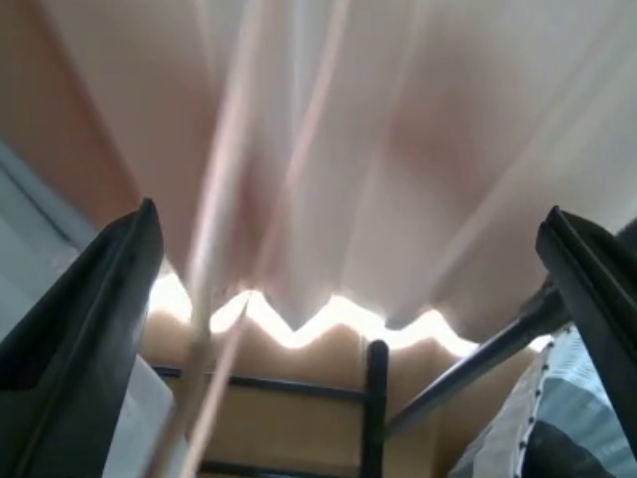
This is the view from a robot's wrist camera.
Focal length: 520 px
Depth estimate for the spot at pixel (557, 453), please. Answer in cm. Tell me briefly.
Close to 81.7 centimeters.
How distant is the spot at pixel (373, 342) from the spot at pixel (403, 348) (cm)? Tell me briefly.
roughly 6.3 centimeters
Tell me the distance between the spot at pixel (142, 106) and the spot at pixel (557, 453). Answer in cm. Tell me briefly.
About 79.1 centimeters apart.
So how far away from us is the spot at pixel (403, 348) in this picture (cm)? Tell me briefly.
Approximately 104.0 centimeters.
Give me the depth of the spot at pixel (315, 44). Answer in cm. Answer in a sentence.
Its depth is about 45.0 centimeters.
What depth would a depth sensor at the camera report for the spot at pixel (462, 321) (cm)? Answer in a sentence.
The spot at pixel (462, 321) sits about 105.6 centimeters away.
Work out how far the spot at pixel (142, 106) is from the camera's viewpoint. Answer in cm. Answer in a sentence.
That's 53.2 centimeters.
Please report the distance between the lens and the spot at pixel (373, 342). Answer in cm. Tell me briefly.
About 103.6 centimeters.
